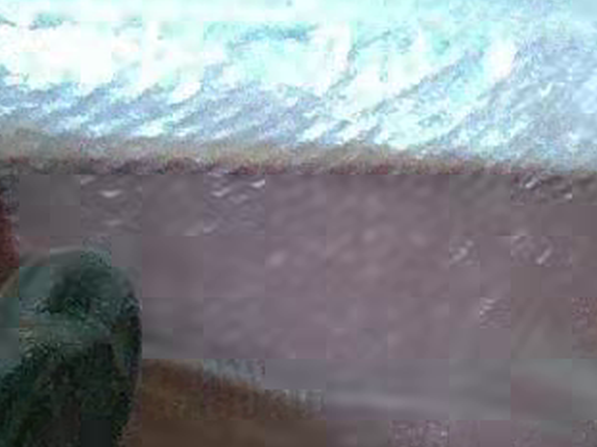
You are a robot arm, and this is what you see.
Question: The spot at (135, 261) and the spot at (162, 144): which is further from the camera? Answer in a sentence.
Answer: The spot at (135, 261) is further.

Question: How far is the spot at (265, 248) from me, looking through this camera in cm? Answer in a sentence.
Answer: The spot at (265, 248) sits about 42.6 cm away.

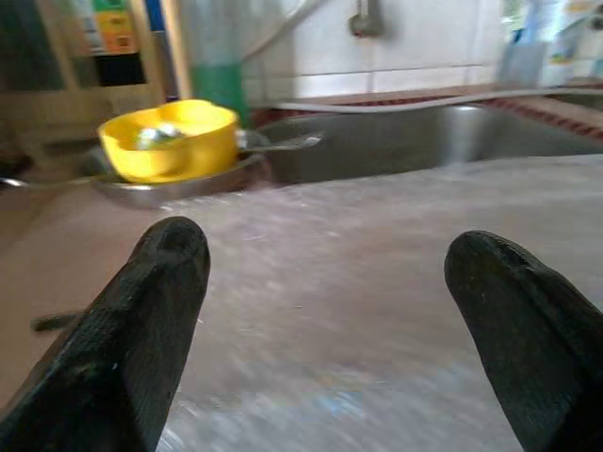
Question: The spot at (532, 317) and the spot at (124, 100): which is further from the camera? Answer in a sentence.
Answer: The spot at (124, 100) is further.

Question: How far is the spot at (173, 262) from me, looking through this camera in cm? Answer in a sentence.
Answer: The spot at (173, 262) sits about 7.9 cm away.

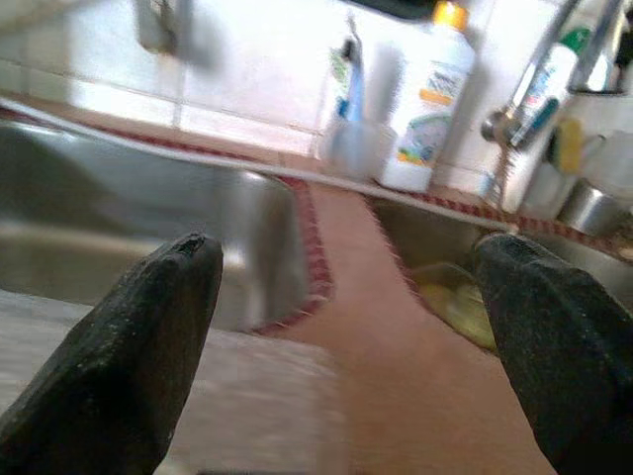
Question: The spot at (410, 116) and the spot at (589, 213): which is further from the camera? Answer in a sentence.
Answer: The spot at (589, 213) is further.

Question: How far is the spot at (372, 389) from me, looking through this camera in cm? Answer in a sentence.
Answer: The spot at (372, 389) sits about 20.0 cm away.

